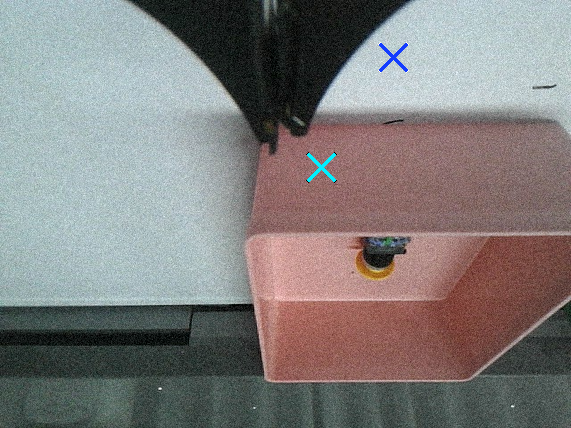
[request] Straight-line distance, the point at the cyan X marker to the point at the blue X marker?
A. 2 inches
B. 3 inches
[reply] B
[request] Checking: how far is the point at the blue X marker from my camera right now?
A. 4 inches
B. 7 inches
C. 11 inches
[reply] C
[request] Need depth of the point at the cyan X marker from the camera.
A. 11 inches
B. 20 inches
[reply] A
